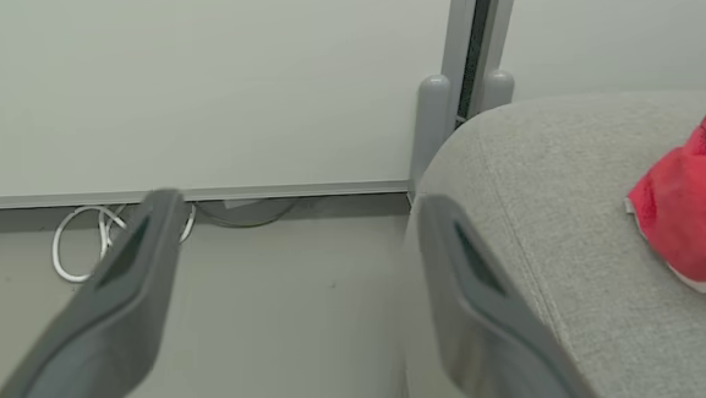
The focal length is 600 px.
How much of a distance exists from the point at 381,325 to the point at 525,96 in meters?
0.34

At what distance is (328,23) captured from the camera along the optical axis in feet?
2.23

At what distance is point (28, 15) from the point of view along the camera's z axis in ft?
2.06

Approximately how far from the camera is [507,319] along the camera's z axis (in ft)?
0.27

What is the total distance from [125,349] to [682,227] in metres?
0.29

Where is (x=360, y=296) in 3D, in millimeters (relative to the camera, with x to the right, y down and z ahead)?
(7, 124, 773)

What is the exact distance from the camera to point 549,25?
2.362 ft

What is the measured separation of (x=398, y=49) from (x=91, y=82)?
1.204ft

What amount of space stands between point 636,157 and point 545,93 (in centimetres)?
40.1

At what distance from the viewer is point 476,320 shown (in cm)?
8.2

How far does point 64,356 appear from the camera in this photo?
2.77 inches

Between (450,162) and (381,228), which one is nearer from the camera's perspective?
(450,162)

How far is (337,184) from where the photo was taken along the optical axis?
0.82 meters

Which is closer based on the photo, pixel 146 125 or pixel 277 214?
pixel 146 125

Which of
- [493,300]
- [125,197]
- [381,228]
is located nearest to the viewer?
[493,300]

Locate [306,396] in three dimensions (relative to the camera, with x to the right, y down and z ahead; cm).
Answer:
(-5.2, 21.3, 65.5)

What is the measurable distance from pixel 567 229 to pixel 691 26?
0.53m

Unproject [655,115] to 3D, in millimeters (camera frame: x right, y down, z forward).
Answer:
(216, -60, 444)

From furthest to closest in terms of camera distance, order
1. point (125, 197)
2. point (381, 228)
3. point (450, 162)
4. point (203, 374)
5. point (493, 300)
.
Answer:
point (381, 228) → point (125, 197) → point (203, 374) → point (450, 162) → point (493, 300)

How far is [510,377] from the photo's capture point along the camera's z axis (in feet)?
0.25

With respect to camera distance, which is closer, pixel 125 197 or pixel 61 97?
pixel 61 97

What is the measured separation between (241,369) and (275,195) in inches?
9.71

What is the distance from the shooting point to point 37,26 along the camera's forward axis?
0.64 metres
